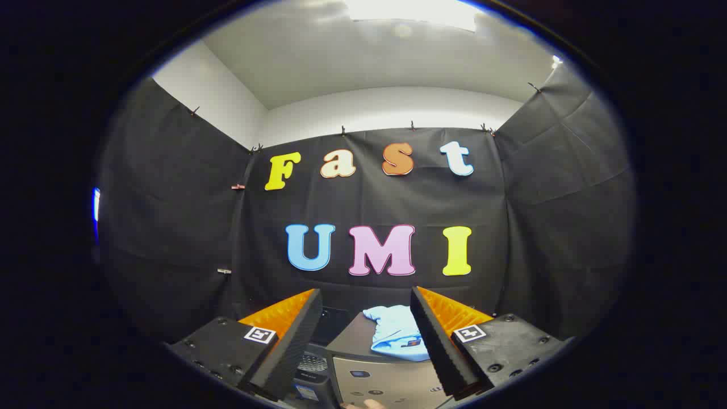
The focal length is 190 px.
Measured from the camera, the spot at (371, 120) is 1.7 m away.
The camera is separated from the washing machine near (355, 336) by 0.4 m.
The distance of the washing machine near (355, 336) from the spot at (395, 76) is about 2.7 m.
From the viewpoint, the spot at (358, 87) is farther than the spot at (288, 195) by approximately 0.7 m.
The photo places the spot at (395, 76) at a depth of 1.7 m.
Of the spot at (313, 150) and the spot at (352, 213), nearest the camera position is the spot at (352, 213).
